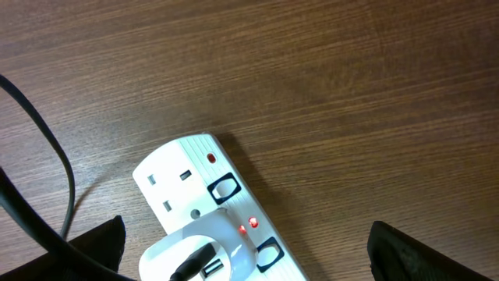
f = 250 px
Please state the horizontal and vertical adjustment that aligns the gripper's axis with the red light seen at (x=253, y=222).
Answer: 0.2 inches to the right, 2.1 inches down
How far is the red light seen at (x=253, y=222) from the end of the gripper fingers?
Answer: approx. 3.3 inches
